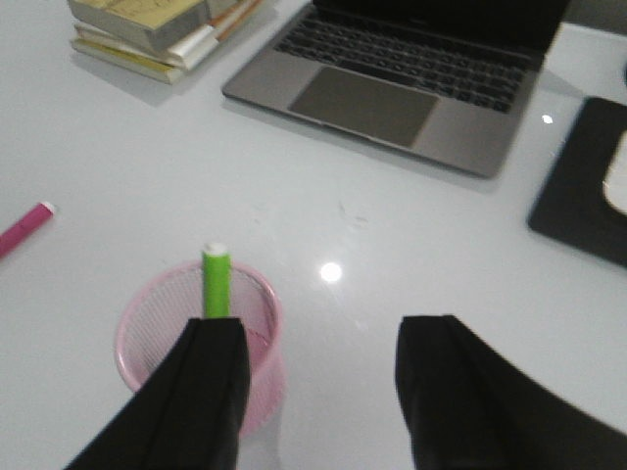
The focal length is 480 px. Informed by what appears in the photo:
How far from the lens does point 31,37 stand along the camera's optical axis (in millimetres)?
608

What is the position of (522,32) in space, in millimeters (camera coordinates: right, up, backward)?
(234, 211, -537)

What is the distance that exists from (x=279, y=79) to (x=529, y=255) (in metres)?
0.311

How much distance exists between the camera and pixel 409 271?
394mm

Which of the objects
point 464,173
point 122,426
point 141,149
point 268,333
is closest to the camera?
point 122,426

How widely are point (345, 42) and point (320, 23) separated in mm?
51

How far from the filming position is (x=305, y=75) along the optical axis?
1.745 ft

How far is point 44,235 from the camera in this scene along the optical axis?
0.425 meters

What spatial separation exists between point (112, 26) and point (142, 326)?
0.391 meters

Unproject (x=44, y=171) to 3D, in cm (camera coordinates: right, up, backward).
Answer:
(-25.7, 5.0, -47.1)

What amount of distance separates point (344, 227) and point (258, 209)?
0.080m

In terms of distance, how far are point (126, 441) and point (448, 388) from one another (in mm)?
55

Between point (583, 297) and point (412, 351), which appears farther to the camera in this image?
point (583, 297)

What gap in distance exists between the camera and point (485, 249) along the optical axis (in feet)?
1.327

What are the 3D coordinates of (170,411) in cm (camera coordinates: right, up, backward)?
(-2.3, -3.2, -8.2)

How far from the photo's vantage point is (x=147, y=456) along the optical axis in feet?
0.235

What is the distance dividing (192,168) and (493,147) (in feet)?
0.946

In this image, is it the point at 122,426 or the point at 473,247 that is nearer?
the point at 122,426

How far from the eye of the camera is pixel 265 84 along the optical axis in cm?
52.7

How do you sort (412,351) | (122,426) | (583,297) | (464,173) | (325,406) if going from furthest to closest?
1. (464,173)
2. (583,297)
3. (325,406)
4. (412,351)
5. (122,426)

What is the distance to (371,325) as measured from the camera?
0.367 meters

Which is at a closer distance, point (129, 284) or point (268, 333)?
point (268, 333)

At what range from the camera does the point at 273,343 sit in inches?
10.03
